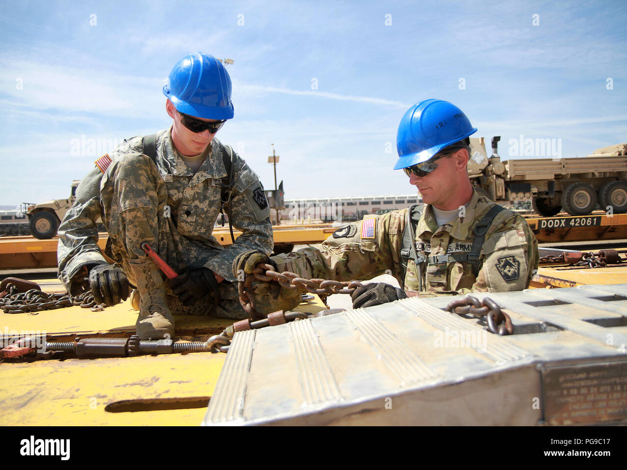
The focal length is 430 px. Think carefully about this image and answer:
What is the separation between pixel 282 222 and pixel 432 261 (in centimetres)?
1742

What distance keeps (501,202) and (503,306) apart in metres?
13.2

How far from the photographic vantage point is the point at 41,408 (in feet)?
4.34

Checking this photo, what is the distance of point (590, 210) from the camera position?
11.9 meters

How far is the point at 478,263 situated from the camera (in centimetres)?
212

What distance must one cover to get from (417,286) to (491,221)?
1.67 feet

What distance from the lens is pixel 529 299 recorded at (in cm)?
133

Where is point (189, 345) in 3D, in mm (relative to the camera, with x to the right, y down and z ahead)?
(-547, 490, 1885)

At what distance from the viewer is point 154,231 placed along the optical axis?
2.58 m

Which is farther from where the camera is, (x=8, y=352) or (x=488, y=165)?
(x=488, y=165)

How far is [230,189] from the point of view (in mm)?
2975

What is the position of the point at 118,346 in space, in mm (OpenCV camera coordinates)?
(-856, 492, 1878)

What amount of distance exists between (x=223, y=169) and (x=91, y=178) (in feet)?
2.70

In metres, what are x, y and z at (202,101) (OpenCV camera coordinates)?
(-0.66, -0.80, 2.54)

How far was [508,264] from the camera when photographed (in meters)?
1.90

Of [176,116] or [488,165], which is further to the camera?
[488,165]

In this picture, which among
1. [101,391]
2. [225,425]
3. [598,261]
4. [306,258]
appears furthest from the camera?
[598,261]

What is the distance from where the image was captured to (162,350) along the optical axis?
6.25ft

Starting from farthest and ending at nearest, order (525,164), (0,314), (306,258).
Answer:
(525,164) → (0,314) → (306,258)

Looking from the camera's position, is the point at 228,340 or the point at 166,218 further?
the point at 166,218

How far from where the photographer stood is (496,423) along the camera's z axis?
85 cm

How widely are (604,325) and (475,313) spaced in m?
0.33

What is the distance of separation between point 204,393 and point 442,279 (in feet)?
4.38
